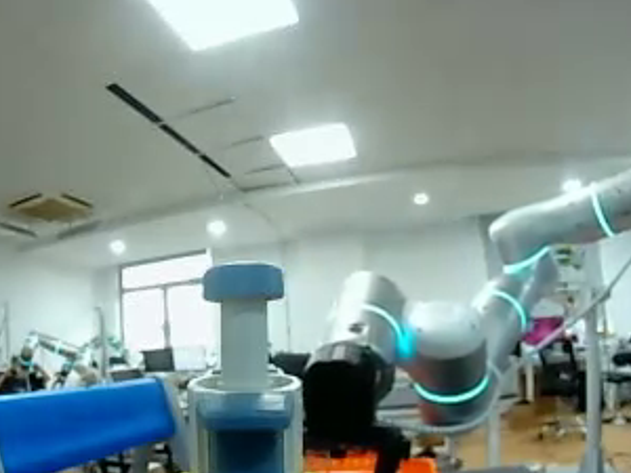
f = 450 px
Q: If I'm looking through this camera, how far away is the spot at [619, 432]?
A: approx. 3.25 m
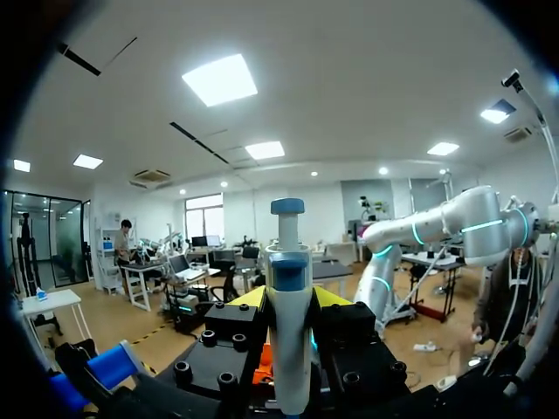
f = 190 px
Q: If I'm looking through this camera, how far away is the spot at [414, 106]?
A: approx. 1.70 m
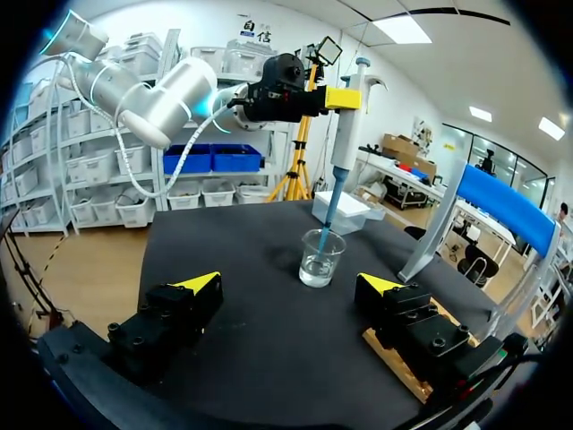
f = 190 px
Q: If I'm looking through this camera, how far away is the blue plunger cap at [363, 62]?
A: approx. 0.16 m
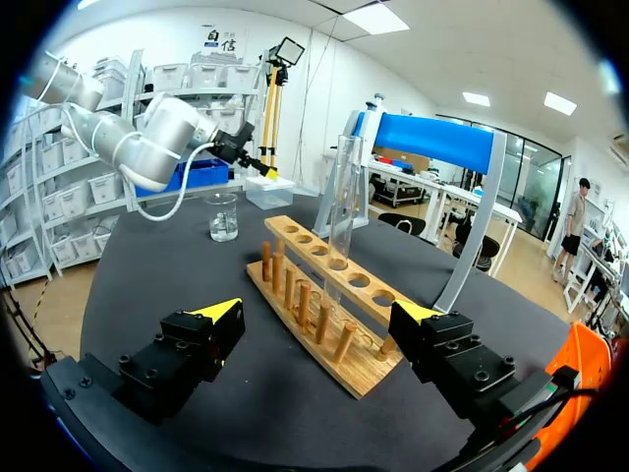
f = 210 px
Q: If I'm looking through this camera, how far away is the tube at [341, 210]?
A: approx. 0.18 m
